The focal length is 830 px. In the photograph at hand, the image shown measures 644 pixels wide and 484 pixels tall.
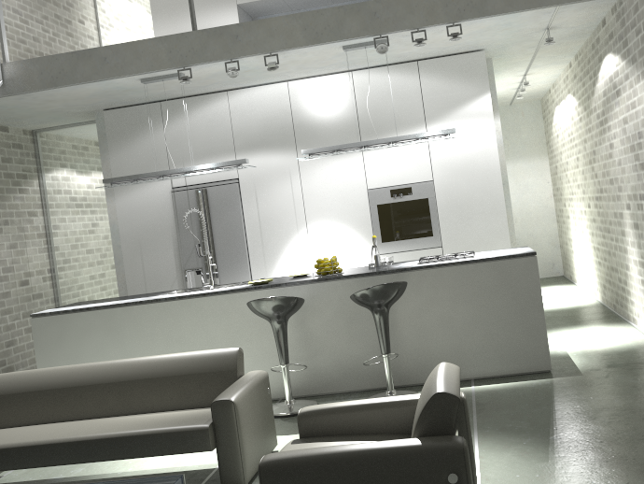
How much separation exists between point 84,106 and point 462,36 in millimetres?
4073

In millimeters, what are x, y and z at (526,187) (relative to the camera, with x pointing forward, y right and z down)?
(13994, 3493, -931)

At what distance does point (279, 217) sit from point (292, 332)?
7.17 feet

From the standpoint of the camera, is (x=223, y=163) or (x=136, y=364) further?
(x=223, y=163)

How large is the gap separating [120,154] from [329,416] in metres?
5.87

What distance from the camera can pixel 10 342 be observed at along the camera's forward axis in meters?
9.04

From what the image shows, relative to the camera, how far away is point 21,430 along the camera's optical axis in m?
5.24

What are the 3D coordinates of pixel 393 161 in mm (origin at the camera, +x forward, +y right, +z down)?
(8676, 752, -850)

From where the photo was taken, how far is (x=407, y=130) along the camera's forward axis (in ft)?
28.3

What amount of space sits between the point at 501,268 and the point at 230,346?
2371mm

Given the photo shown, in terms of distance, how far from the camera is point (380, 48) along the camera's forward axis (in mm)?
7165

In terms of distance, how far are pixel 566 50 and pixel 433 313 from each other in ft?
13.6

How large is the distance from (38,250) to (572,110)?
679 centimetres

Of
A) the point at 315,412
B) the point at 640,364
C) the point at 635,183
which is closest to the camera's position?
the point at 315,412

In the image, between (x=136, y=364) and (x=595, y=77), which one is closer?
(x=136, y=364)

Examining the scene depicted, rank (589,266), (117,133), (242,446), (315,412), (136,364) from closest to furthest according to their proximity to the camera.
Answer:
(315,412)
(242,446)
(136,364)
(117,133)
(589,266)

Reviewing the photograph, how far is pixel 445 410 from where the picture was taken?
10.9ft

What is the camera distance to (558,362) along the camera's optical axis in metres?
7.01

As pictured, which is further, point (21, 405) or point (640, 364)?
point (640, 364)

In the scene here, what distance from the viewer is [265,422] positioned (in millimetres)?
5212

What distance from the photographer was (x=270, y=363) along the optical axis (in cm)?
704

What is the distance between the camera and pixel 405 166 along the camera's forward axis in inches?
341

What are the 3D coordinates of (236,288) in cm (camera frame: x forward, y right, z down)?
(713, -73, 39)
